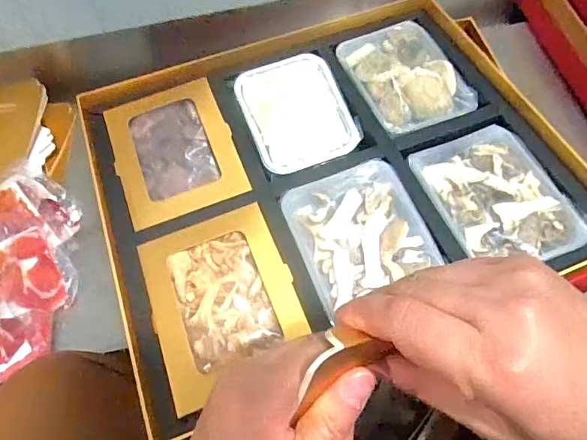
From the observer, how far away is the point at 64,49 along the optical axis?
79.3 cm

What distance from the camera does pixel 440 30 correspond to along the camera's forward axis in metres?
0.60

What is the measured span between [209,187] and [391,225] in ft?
0.66

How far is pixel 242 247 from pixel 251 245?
11mm

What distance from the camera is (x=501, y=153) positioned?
505 mm

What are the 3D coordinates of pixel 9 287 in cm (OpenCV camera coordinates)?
(-35.0, 8.3, 56.9)

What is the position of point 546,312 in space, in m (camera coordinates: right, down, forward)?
(0.100, 0.037, 0.183)

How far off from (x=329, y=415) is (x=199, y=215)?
316mm

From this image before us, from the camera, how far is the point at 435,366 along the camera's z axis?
18.6 cm

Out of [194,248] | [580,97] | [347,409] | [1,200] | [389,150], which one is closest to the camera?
[347,409]

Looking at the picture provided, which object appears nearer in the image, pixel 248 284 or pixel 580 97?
pixel 248 284

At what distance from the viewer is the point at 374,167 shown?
1.587 feet

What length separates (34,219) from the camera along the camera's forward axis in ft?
1.98

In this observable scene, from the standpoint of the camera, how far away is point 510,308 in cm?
18.2

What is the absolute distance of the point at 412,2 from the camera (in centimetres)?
60.7

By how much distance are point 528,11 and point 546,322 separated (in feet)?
2.50

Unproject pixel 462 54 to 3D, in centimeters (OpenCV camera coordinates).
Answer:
(21.3, -20.8, 58.0)

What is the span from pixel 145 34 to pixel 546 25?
0.67 metres

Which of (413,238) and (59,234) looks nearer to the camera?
(413,238)

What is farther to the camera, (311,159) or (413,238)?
(311,159)

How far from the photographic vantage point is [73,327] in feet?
1.86

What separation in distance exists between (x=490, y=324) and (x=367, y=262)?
0.872 ft

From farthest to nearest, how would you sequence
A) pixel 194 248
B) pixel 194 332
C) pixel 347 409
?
pixel 194 248
pixel 194 332
pixel 347 409
